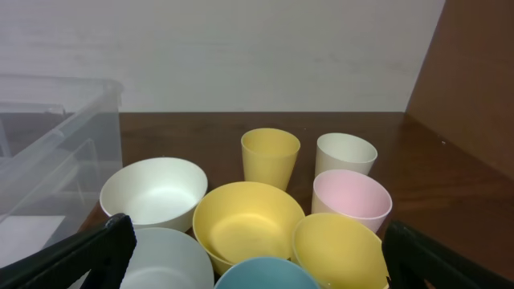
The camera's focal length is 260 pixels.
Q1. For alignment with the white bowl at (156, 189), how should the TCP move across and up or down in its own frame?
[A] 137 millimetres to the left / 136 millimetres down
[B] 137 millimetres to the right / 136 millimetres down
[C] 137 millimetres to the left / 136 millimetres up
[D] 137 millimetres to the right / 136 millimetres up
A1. A

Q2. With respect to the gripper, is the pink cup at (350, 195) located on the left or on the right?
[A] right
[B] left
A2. A

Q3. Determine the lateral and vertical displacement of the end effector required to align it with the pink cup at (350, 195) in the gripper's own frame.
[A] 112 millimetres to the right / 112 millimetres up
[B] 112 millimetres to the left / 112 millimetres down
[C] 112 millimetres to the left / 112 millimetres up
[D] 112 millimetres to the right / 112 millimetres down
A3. D

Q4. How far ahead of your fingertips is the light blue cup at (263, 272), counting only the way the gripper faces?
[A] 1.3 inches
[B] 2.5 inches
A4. B

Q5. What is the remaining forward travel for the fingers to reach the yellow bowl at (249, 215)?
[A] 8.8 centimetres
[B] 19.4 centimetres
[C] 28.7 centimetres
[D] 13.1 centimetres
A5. B

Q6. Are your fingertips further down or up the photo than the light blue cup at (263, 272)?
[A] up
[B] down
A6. A

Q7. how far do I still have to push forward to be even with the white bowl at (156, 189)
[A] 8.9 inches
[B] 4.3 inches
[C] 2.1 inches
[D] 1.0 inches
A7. A

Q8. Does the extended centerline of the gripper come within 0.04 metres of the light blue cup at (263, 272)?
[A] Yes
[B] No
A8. B

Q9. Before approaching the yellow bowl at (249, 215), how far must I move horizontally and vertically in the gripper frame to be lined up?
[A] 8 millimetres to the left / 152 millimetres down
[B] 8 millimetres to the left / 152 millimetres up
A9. A

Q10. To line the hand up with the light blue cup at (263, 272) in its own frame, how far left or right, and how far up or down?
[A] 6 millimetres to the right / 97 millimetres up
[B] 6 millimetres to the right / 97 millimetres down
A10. B

